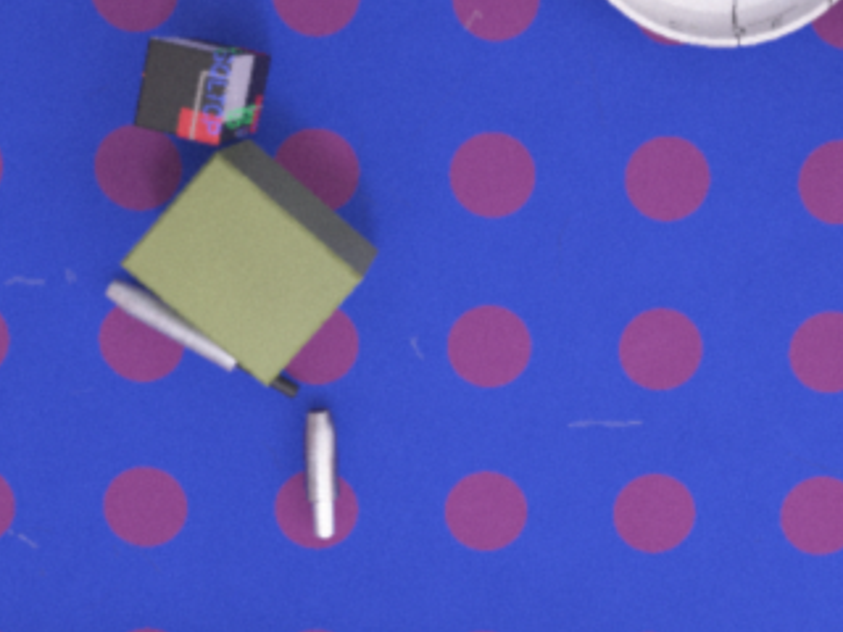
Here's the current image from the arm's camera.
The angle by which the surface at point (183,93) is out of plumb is 90°.
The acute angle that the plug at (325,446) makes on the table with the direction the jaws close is 89°.
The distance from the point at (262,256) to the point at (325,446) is 7 centimeters.
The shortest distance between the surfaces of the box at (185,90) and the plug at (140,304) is 5 centimeters.
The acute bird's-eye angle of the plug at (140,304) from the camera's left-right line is 30°.
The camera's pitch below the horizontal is 78°.
